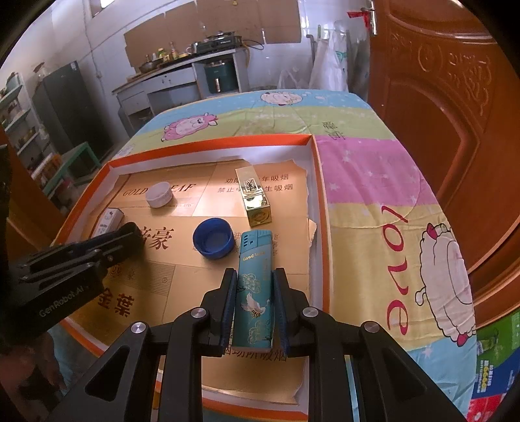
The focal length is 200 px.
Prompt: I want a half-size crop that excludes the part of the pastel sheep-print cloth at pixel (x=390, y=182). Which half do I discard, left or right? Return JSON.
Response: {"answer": "right"}

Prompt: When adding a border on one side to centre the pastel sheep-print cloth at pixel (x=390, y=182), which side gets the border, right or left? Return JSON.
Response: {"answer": "right"}

